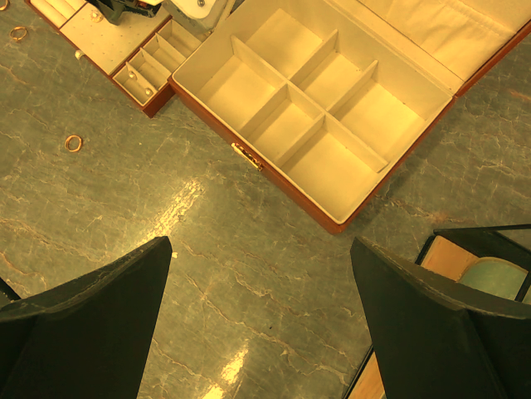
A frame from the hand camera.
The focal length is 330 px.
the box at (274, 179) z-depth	0.333m
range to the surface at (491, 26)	0.263m
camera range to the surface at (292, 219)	0.358m
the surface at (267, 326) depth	0.343m
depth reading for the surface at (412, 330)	0.090m
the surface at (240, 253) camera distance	0.355m
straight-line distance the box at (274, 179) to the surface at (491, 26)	0.224m
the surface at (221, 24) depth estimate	0.325m
